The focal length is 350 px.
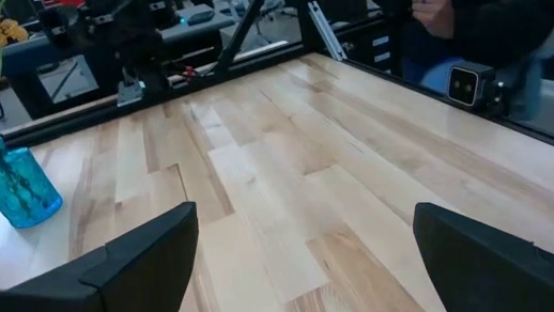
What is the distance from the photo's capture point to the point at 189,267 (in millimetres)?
97

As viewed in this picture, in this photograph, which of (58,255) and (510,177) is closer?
(510,177)

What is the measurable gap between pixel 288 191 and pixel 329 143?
10.1cm

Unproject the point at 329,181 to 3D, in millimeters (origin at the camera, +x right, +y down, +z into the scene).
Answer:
(58, 28, 381)

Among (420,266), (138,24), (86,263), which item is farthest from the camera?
(138,24)

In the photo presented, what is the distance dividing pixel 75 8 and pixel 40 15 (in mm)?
53

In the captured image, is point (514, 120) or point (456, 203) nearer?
point (456, 203)

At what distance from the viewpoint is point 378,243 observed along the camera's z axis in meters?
0.296

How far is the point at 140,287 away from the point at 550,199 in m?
0.346

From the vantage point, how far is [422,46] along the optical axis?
0.809 metres

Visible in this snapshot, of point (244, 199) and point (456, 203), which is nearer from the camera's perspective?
point (456, 203)

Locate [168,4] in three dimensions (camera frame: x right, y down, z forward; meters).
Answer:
(-0.162, -0.226, 0.515)

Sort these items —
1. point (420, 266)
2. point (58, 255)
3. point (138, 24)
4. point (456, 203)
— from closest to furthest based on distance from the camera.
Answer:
point (420, 266) → point (456, 203) → point (58, 255) → point (138, 24)

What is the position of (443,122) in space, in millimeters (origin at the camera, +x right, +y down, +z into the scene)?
(208, -42, 432)

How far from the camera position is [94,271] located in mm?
63

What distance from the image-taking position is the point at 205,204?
39.2 centimetres

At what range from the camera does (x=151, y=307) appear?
75 millimetres

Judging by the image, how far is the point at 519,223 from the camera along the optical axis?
28.1cm

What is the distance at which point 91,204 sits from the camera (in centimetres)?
44.1

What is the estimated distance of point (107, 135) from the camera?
628 millimetres

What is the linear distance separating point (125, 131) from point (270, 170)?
0.339m

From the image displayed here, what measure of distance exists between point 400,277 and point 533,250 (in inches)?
8.18

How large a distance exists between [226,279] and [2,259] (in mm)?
279
